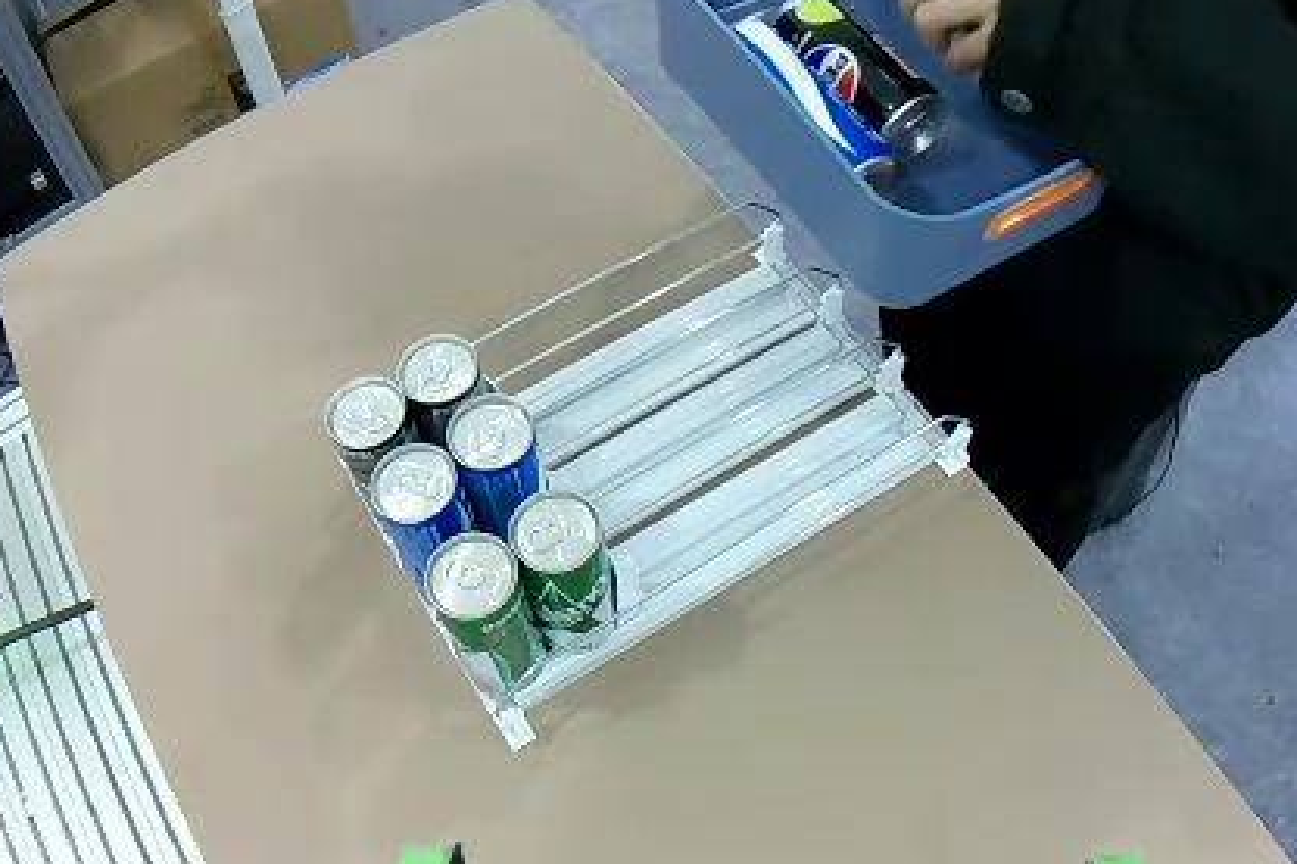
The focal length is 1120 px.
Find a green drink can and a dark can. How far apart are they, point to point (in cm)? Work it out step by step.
Green drink can: pixel (556, 531), depth ~ 61.3 cm
Dark can: pixel (896, 101), depth ~ 59.9 cm
Offset in the image plane ~ 31.2 cm
Depth offset = 61.3 - 59.9 = 1.4 cm
Total distance = sqrt(offset in the image plane**2 + depth offset**2) = sqrt(31.2**2 + 1.4**2) = 31.2 cm
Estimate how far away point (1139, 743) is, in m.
0.717
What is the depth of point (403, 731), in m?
0.707
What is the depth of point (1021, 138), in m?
0.640
